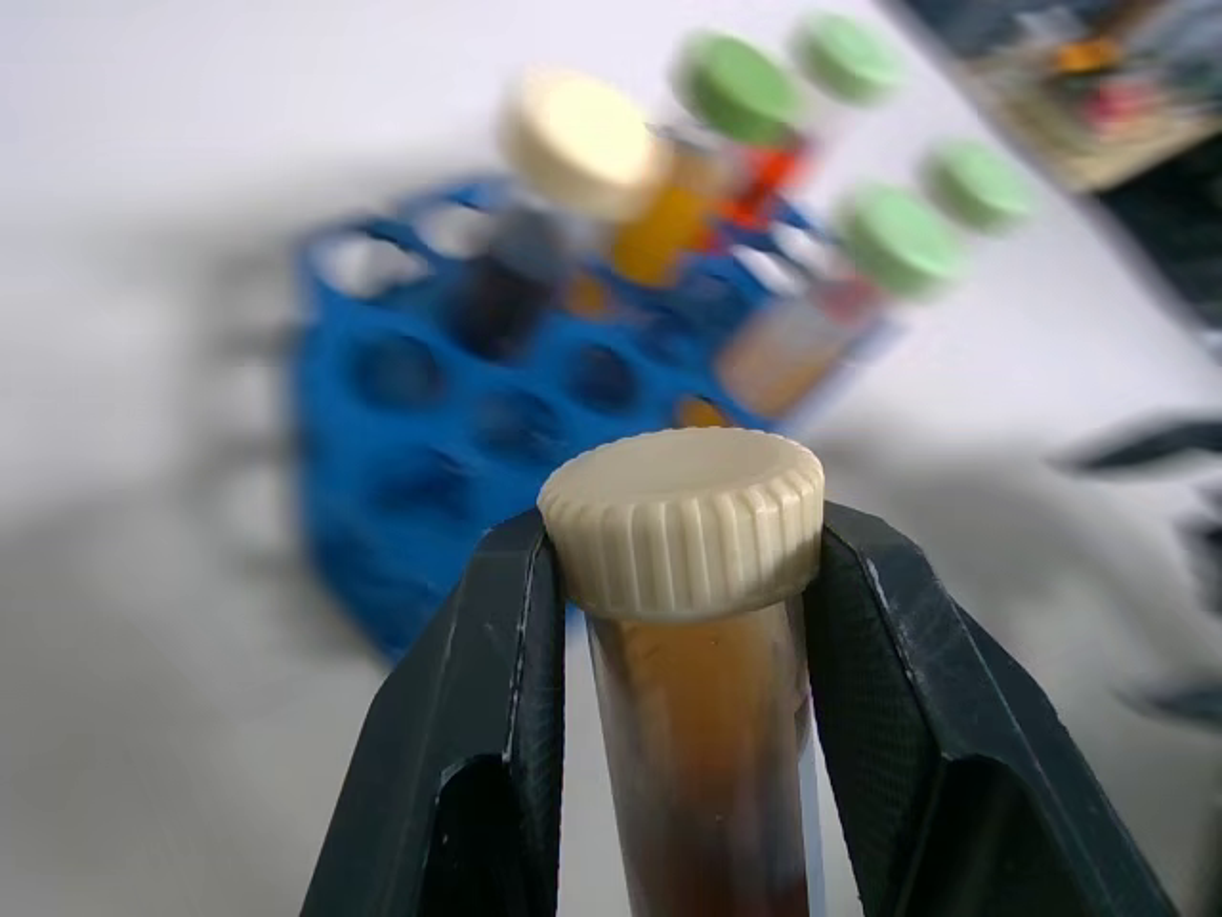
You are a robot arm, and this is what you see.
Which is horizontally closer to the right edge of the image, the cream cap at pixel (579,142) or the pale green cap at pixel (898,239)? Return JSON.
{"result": "the pale green cap"}
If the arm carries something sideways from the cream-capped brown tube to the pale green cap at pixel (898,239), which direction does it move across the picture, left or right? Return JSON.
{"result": "right"}
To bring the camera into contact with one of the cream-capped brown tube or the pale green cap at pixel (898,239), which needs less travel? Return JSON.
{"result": "the cream-capped brown tube"}
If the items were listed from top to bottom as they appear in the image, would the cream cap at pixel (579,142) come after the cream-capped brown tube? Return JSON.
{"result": "no"}
